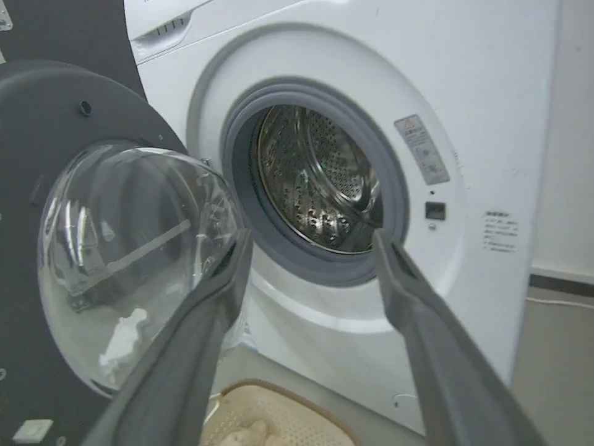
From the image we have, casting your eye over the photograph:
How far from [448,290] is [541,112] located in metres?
0.21

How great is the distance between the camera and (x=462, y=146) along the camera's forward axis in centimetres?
27.6

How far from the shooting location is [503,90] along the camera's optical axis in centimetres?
23.7

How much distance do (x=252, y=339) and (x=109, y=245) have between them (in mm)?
567

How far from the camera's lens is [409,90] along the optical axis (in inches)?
11.58

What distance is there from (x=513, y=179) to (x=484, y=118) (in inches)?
2.39

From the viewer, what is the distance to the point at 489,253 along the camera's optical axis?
305 mm

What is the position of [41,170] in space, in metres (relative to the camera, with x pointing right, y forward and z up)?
(-0.213, 0.252, 0.044)

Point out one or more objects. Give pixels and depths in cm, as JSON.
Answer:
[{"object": "drum", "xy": [318, 179], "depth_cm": 75.7}]

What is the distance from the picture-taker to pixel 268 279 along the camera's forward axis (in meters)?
0.62

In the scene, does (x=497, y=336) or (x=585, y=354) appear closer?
(x=497, y=336)

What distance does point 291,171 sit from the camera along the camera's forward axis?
2.164ft

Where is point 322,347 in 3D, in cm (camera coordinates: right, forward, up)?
(5.0, 59.2, -24.3)

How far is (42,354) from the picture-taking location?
0.744 ft

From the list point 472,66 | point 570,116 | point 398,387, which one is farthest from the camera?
point 570,116

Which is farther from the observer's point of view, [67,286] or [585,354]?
[585,354]

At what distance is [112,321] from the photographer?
28.5 cm
